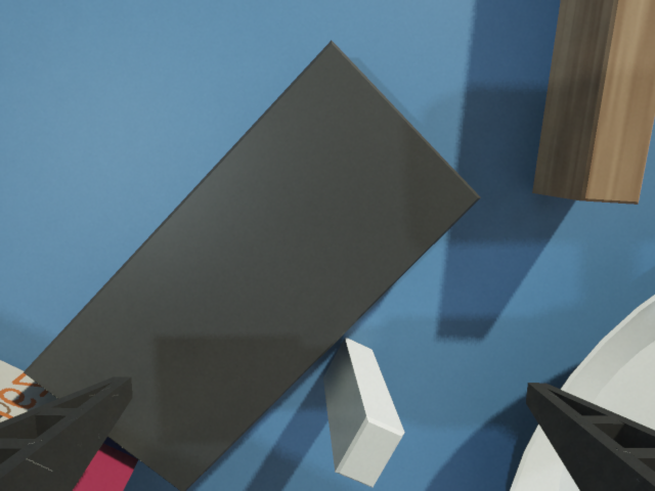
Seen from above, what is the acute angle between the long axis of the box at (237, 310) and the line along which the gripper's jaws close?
46 degrees

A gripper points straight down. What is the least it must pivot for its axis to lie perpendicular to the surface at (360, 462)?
0 degrees

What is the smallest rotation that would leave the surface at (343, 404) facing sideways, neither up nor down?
0 degrees

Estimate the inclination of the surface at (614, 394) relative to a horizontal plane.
0 degrees

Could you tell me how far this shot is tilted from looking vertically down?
12 degrees

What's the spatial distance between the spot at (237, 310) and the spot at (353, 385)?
4.0 centimeters

